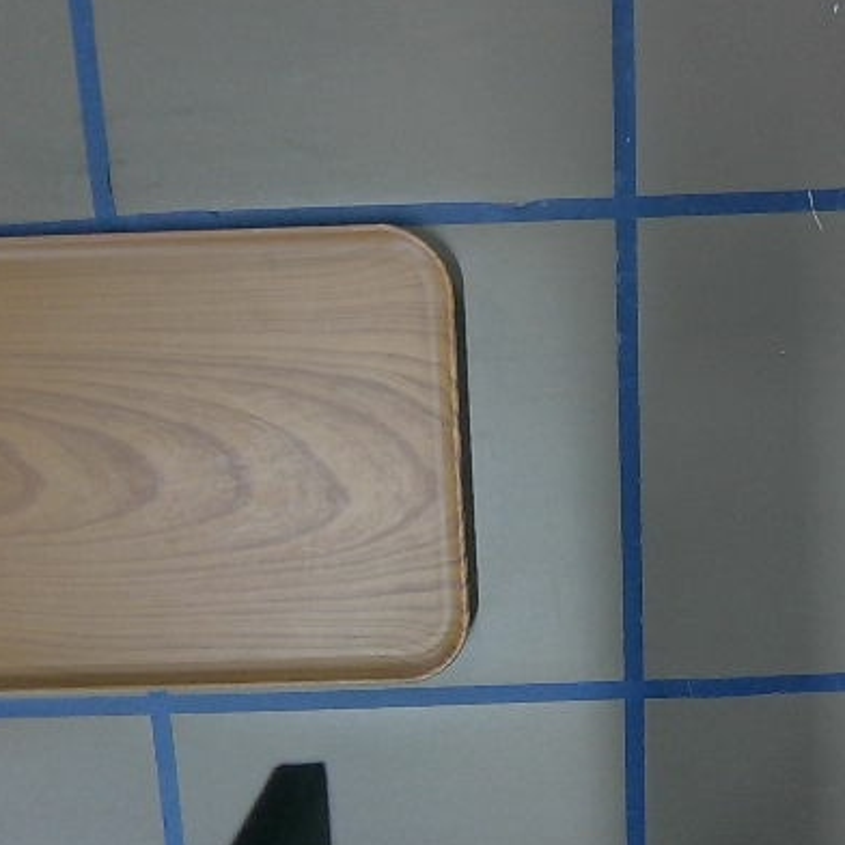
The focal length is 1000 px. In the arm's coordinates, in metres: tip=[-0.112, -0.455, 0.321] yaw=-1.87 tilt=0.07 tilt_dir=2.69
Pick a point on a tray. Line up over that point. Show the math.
Tray: pixel (158, 460)
Where the gripper would land: (582, 429)
Offset right in the image ~ -0.205 m
Offset up in the image ~ -0.014 m
Image right, in the arm's axes = (cos(yaw), sin(yaw)) = (cos(-1.87), sin(-1.87)) = (-0.295, -0.956)
Image up, in the arm's axes = (-sin(yaw), cos(yaw)) = (0.956, -0.295)
Move = offset right * image right + offset up * image up = -0.205 * (-0.295, -0.956) + (-0.014) * (0.956, -0.295) = (0.047, 0.200) m
Target = tip + move = (-0.112, -0.455) + (0.047, 0.200) = (-0.065, -0.255) m
Distance to move = sqrt(0.047**2 + 0.200**2) = 0.205 m
Lined up before moving (within 0.02 m)? 0.205 >= 0.02, so no
